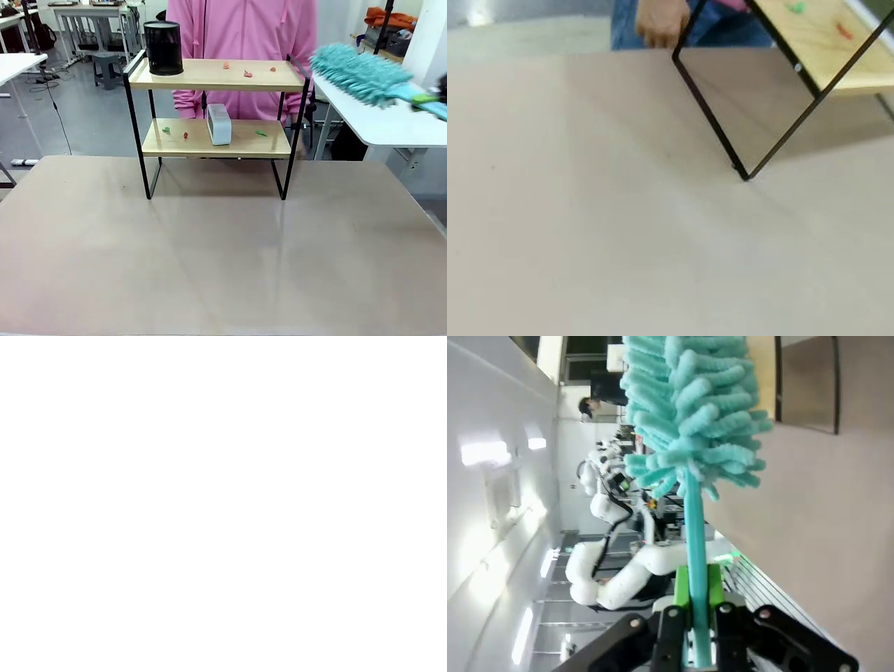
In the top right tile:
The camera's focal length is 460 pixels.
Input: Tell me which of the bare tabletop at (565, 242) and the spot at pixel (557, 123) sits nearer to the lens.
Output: bare tabletop at (565, 242)
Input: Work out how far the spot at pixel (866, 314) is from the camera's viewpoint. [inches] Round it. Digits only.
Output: 22
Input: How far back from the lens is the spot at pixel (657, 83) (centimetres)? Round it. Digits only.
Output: 68
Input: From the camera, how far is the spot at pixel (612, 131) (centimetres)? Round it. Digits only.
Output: 57
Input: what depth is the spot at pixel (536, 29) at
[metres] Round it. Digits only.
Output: 1.79
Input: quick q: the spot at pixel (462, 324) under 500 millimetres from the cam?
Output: yes
